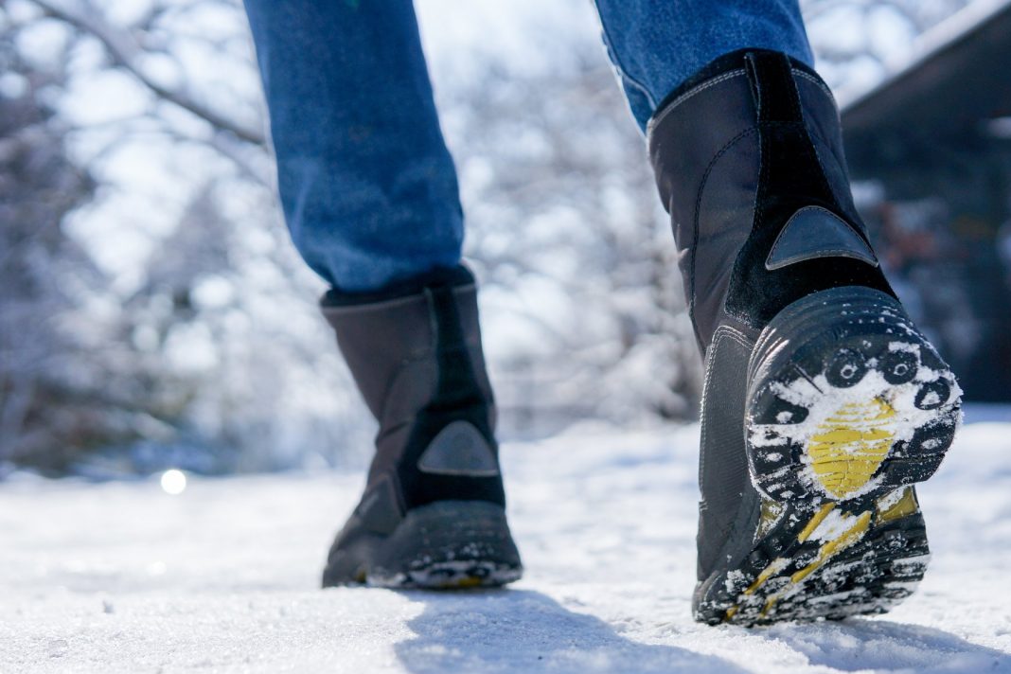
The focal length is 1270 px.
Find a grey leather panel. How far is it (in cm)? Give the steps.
Pixel: (817, 239)
Edge pixels: (773, 240), (863, 239)
Size in pixels = √((863 - 773)² + (240 - 239)²) = 90 px
Physical size ≈ 4.1 cm
Distance = focal length × physical size / size in pixels = 1270 × 4.1 / 90 = 57.9 cm
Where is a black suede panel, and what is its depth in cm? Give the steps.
Pixel: (782, 201)
Edge pixels: (777, 53), (790, 301)
Size in pixels = √((790 - 777)² + (301 - 53)²) = 248 px
Physical size ≈ 11.6 cm
Distance = focal length × physical size / size in pixels = 1270 × 11.6 / 248 = 59.4 cm
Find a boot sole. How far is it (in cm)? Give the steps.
Pixel: (836, 461)
Edge pixels: (800, 618), (875, 291)
Size in pixels = √((875 - 800)² + (618 - 291)²) = 335 px
Physical size ≈ 14.4 cm
Distance = focal length × physical size / size in pixels = 1270 × 14.4 / 335 = 54.6 cm
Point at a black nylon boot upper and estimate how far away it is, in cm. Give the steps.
Pixel: (752, 240)
Edge pixels: (720, 563), (761, 50)
Size in pixels = √((761 - 720)² + (563 - 50)²) = 515 px
Physical size ≈ 24.6 cm
Distance = focal length × physical size / size in pixels = 1270 × 24.6 / 515 = 60.7 cm
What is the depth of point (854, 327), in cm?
52.7
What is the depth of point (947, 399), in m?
0.54
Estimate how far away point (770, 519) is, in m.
0.57
